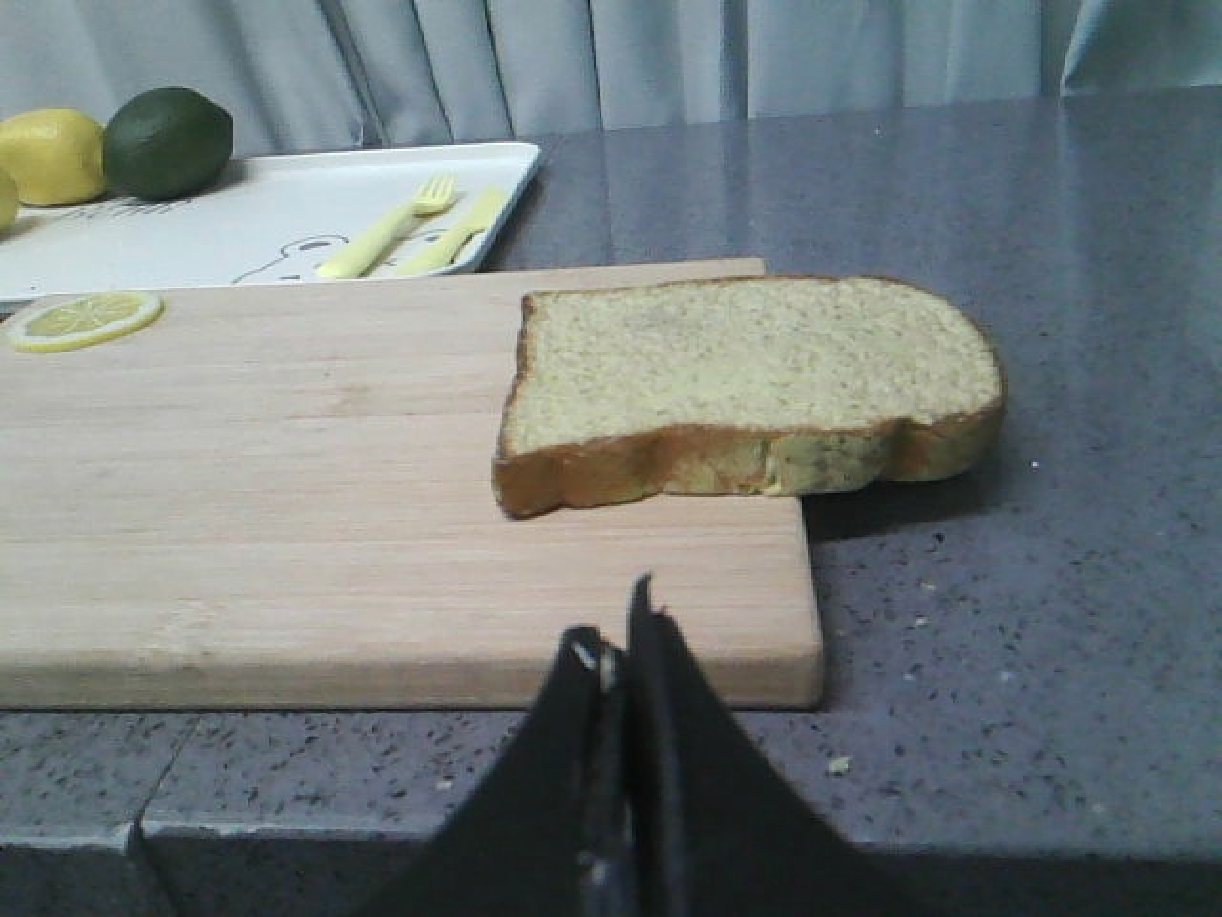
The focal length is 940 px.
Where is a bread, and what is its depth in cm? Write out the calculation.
Position in the image: (736, 383)
Edge pixels: (504, 407), (999, 366)
Apparent size = √((999 - 504)² + (407 - 366)²) = 497 px
Physical size ≈ 14.1 cm
Depth = focal length × physical size / apparent size = 940 × 14.1 / 497 = 26.7 cm
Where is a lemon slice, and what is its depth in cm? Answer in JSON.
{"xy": [104, 316], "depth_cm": 39.4}
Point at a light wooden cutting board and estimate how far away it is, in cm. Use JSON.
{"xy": [252, 516], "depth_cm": 25.8}
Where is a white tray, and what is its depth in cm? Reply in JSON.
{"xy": [277, 214], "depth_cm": 57.6}
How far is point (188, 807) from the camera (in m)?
0.194
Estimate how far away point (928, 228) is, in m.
0.468
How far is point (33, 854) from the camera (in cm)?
19.1
